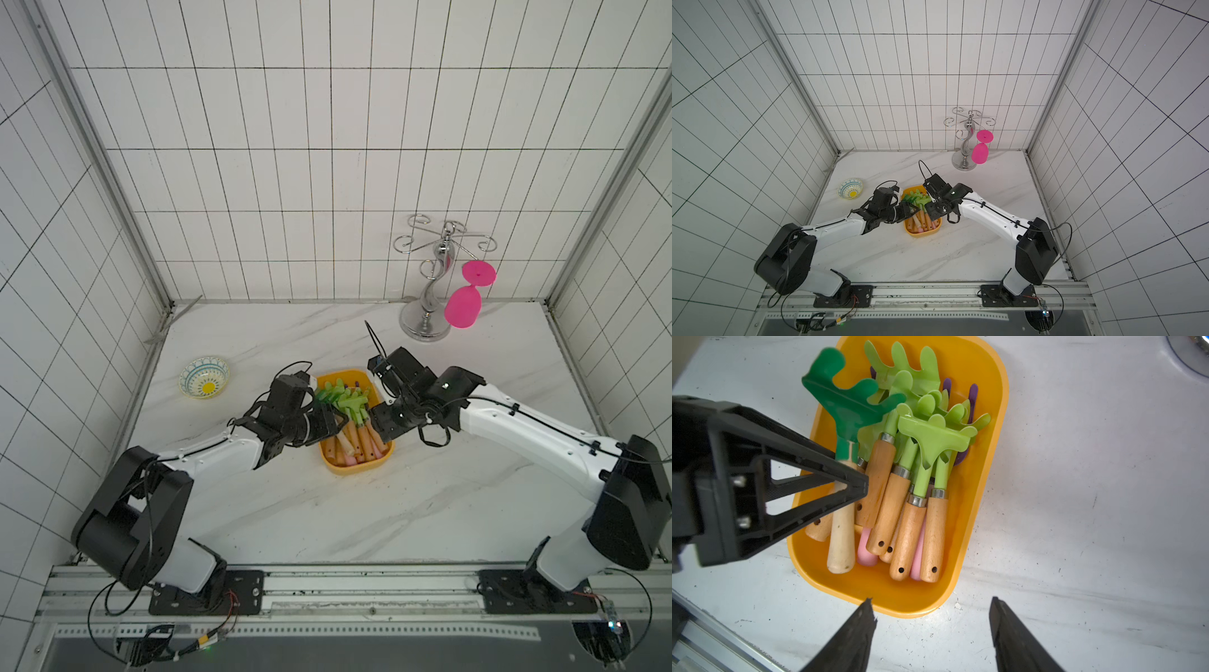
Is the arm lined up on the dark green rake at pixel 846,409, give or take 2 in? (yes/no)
No.
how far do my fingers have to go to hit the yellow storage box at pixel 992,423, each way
2.0 in right; 2.9 in up; 4.8 in forward.
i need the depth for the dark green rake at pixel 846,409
6.3 in.
